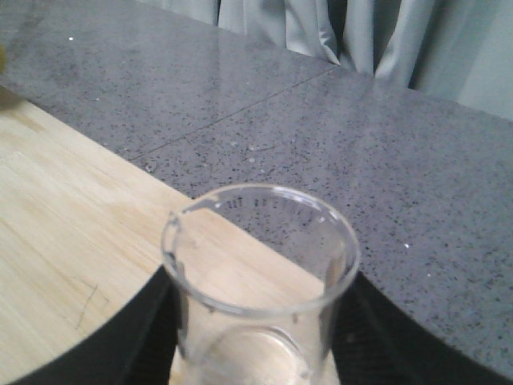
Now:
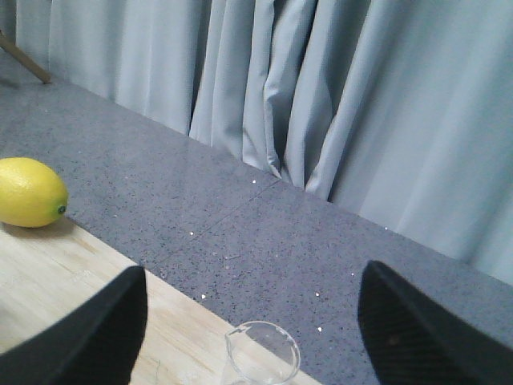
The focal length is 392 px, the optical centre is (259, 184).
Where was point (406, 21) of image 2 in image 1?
out of view
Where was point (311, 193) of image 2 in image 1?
[384, 79]
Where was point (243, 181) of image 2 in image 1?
[285, 67]
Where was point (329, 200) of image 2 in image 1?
[410, 86]
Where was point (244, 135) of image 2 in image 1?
[288, 10]
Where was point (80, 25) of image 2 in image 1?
out of view
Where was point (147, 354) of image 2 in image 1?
[77, 274]
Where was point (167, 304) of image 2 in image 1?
[137, 198]
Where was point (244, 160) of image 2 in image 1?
[289, 47]
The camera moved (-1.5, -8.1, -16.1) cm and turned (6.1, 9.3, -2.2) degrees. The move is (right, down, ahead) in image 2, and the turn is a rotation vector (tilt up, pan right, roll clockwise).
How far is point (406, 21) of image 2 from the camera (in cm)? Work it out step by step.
Same point in image 1: out of view, so can't triangulate
Estimated depth ~ 52.6 cm
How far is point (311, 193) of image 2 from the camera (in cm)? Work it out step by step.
Same point in image 1: (384, 79)
Lens distortion: small
With the camera's turn undone = (384, 79) rotated by (-6.1, -9.3, 2.2) degrees = (318, 129)
Disparity in y = 129 - 193 = -64 px
Pixels from centre = 129 - 184 = -55 px
Depth = (focal length * move down - pixels from centre * move ahead) / disparity = (392 * (-8.1) - (-55) * (-16.1)) / (-64) = (-3175.2 - 885.5) / (-64) = -4060.7 / (-64) = 63.4 cm
